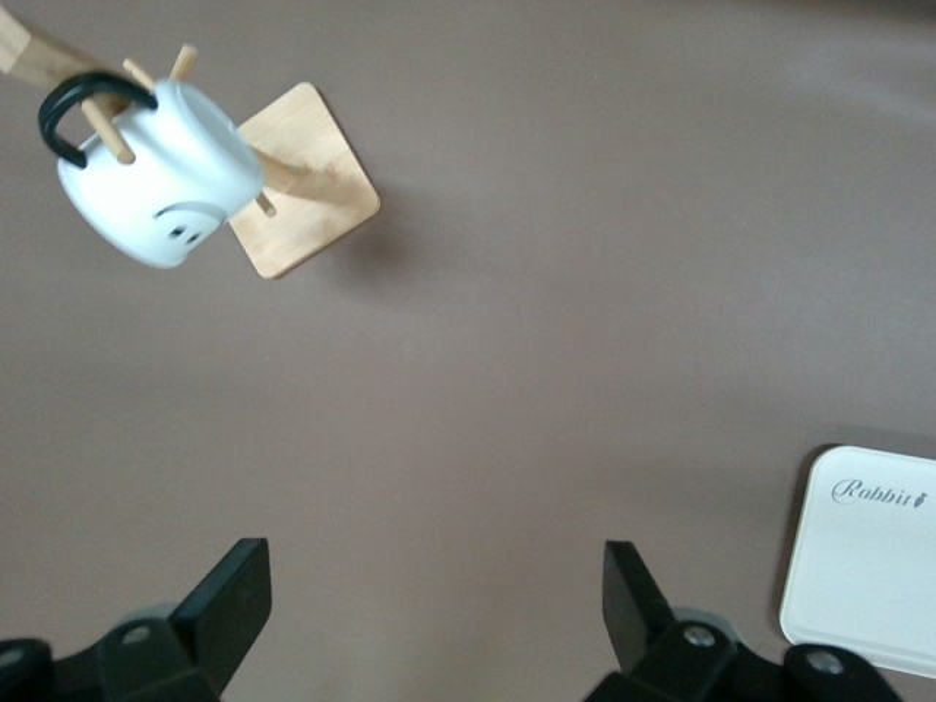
With the gripper as reference, the black handle sits to the left.
The gripper's vertical error to the black handle, expressed in its own frame, is 20 cm up.
Along where the gripper points, the separation between its tips and the black handle is 16 cm.
